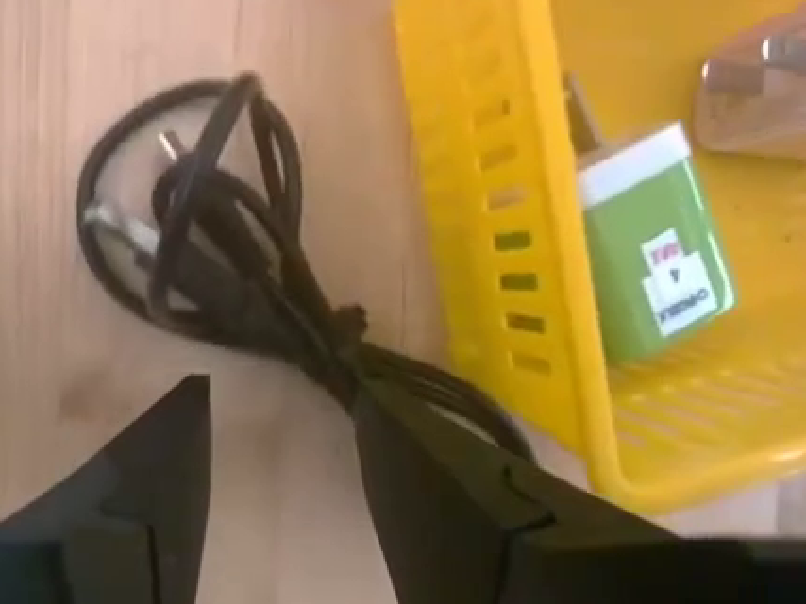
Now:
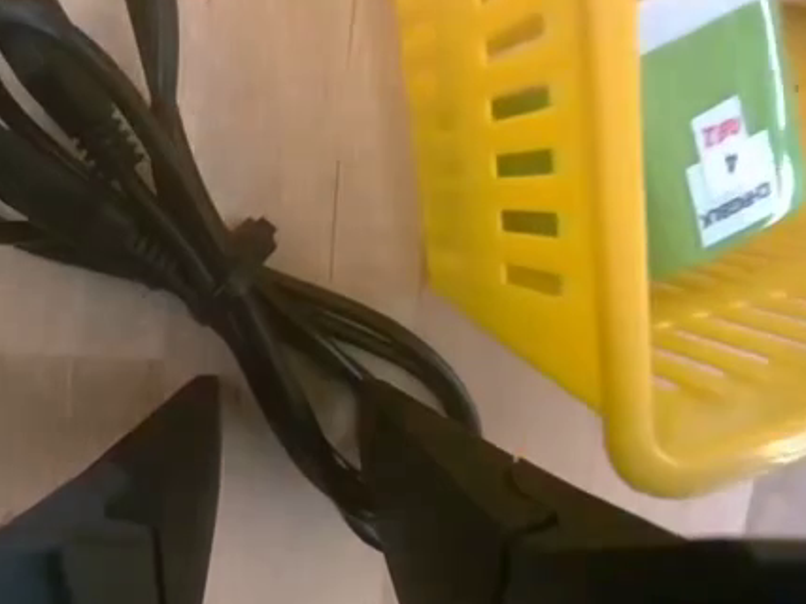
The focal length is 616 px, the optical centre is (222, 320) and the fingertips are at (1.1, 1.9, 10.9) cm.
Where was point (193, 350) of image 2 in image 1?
[304, 406]
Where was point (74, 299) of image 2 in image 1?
[214, 373]
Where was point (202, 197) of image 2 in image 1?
[315, 286]
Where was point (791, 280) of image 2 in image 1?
[735, 360]
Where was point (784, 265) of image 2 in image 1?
[728, 350]
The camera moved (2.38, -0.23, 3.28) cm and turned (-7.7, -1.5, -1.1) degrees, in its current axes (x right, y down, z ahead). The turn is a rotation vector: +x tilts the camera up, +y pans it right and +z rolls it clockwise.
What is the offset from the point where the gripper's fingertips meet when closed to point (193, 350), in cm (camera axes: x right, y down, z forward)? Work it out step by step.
Match in image 1: (304, 406)
Lens distortion: small
Without the rotation = (304, 406) rotated by (7.7, 1.5, 1.1) degrees = (319, 325)
Shift in x = 319 - 193 = 126 px
Pixels from centre = 319 - 222 = 97 px
Depth = (focal length * move right - pixels from centre * move ahead) / shift = (616 * 2.38 - 97 * 3.28) / 126 = (1466.08 - 318.16) / 126 = 1147.92 / 126 = 9.1 cm
Right of the camera = (x - centre x) * depth / focal length = (193 - 222) * 9.1 / 616 = -0.4 cm
Down from the camera = (y - centre y) * depth / focal length = (350 - 320) * 9.1 / 616 = 0.4 cm
From the fingertips = (right, down, depth) - fingertips = (-0.4, 0.4, 9.1) - (1.1, 1.9, 10.9) = (-1.5, -1.5, -1.8) cm
Is that point where the fingertips would close? no
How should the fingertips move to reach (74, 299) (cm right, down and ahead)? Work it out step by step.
Match in image 1: (214, 373)
Lens distortion: small
Without the rotation = (214, 373) rotated by (7.7, 1.5, 1.1) degrees = (230, 290)
Shift in x = 230 - 74 = 156 px
Pixels from centre = 230 - 222 = 8 px
Depth = (focal length * move right - pixels from centre * move ahead) / shift = (616 * 2.38 - 8 * 3.28) / 156 = (1466.08 - 26.24) / 156 = 1439.84 / 156 = 9.2 cm
Right of the camera = (x - centre x) * depth / focal length = (74 - 222) * 9.2 / 616 = -2.2 cm
Down from the camera = (y - centre y) * depth / focal length = (299 - 320) * 9.2 / 616 = -0.3 cm
From the fingertips = (right, down, depth) - fingertips = (-2.2, -0.3, 9.2) - (1.1, 1.9, 10.9) = (-3.3, -2.2, -1.7) cm
Is that point where the fingertips would close? no
